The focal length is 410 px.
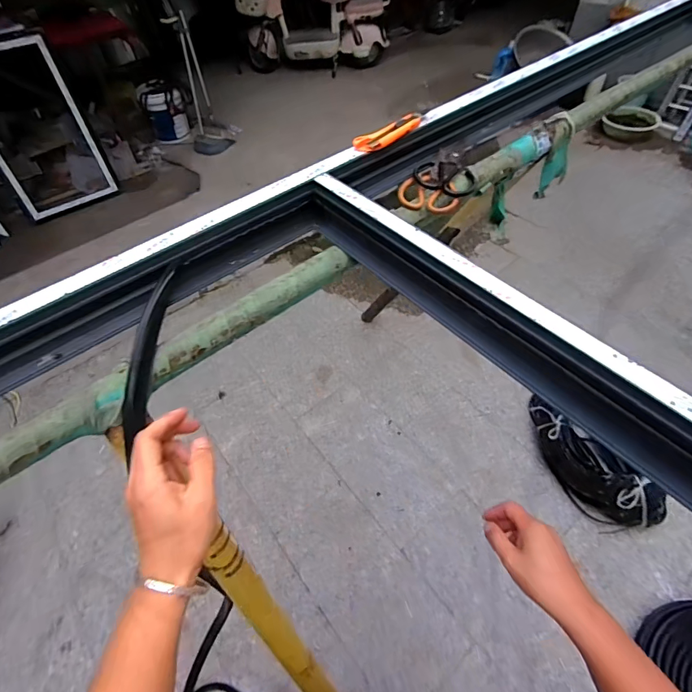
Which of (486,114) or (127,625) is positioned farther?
(486,114)

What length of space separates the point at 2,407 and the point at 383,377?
62.63 inches

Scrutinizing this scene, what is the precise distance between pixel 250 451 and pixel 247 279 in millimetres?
948

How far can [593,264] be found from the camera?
195.9cm

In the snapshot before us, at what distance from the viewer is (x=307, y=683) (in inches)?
32.69

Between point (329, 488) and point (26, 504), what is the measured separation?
1048 mm

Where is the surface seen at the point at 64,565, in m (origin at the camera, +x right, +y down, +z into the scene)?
(-0.902, 0.697, 1.343)

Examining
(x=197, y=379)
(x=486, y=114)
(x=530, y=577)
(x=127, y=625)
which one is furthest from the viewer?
(x=197, y=379)

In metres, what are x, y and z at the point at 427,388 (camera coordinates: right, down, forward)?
(0.333, 0.168, 1.744)

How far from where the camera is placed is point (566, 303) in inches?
83.65

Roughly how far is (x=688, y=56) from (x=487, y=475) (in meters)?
1.38

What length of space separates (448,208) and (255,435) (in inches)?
47.28

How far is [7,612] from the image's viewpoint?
4.093 ft

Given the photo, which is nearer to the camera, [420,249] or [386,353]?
[420,249]

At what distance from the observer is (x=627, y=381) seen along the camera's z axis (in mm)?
411

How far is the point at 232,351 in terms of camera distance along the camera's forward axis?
180.3cm

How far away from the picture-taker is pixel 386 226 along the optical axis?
1.843ft

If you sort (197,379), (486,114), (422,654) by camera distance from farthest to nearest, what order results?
(197,379) → (422,654) → (486,114)

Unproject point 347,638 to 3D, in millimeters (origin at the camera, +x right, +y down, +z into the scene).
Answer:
(1, 841, 1280)

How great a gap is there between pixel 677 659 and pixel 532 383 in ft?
4.08

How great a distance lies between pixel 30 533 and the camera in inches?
55.73

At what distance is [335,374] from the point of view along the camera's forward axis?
5.895ft

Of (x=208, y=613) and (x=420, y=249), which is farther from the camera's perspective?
(x=208, y=613)
